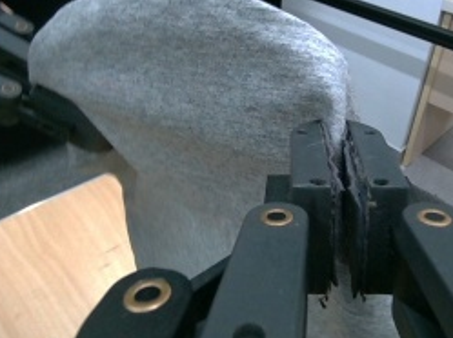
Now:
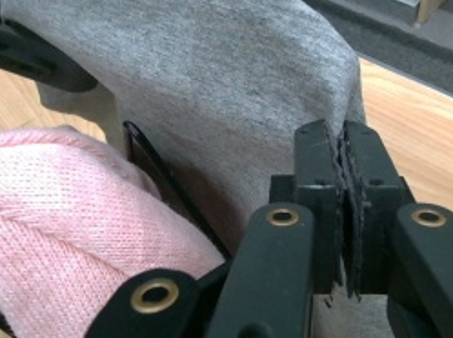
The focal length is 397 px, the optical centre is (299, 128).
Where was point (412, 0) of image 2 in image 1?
[399, 146]
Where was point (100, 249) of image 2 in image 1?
out of view
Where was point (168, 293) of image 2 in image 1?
on the gripper
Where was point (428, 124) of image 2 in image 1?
hidden
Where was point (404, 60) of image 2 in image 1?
hidden
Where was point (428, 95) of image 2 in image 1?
hidden
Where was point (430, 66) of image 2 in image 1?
hidden
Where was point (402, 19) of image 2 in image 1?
hidden
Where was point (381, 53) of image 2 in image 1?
hidden
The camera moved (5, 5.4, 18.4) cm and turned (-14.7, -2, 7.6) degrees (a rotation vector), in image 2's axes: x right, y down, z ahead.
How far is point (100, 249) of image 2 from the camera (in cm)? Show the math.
Match in image 1: out of view, so can't triangulate
Depth by eye: about 10.6 cm
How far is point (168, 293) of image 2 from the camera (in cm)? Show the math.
Match in image 1: it moves with the camera, so can't triangulate
Depth by eye: about 5.8 cm
